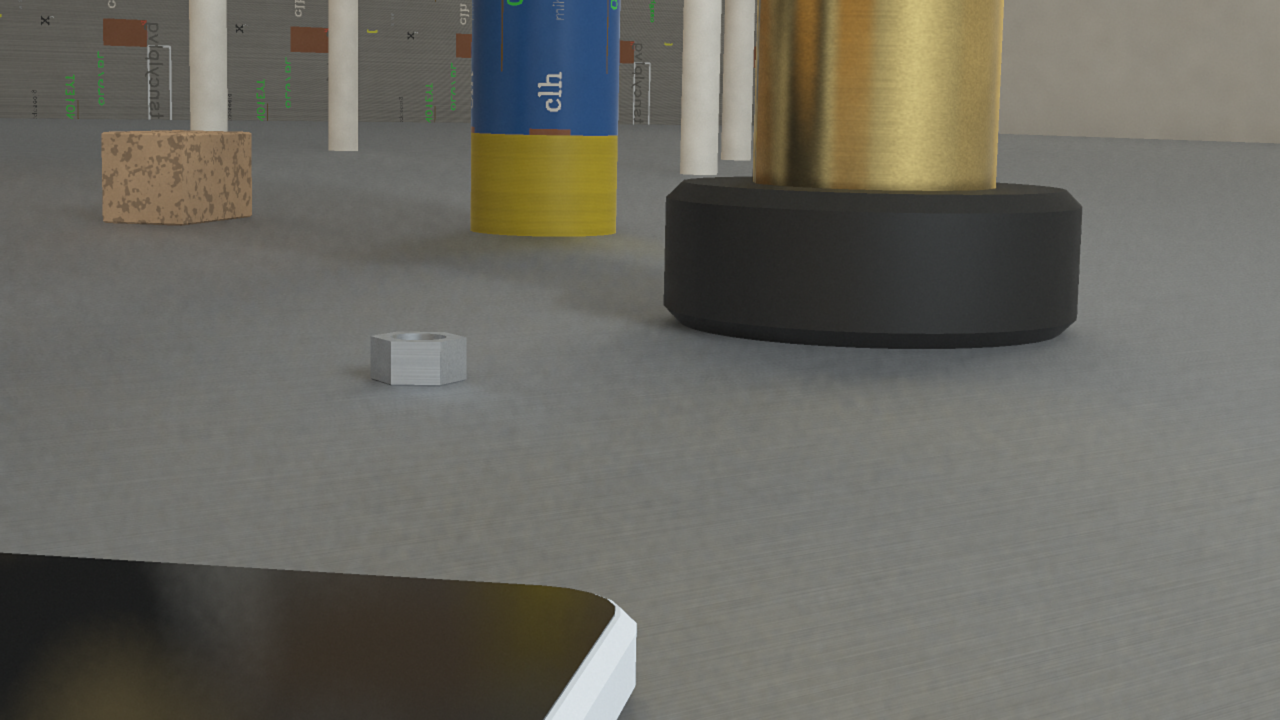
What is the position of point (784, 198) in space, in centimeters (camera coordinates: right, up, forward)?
(3.3, 3.7, 44.0)

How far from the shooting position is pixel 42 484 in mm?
271

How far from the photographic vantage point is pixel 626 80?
4207mm

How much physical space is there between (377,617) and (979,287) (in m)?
0.284

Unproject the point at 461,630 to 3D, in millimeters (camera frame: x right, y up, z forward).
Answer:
(-16, -24, 171)

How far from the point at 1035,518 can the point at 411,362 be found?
0.476 feet

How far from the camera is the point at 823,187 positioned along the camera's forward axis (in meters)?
0.456

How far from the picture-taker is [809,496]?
0.273 metres

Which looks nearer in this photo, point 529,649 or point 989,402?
point 529,649

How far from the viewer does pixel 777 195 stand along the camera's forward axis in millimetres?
442

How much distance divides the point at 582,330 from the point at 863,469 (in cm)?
17.7

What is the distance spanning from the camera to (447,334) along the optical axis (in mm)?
380

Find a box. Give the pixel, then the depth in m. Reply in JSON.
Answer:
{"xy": [176, 176], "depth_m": 0.788}

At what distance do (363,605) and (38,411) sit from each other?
172 mm

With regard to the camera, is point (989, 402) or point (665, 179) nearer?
point (989, 402)

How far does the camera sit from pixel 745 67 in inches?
71.16

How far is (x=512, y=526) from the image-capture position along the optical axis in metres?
0.250

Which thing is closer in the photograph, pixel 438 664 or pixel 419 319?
pixel 438 664
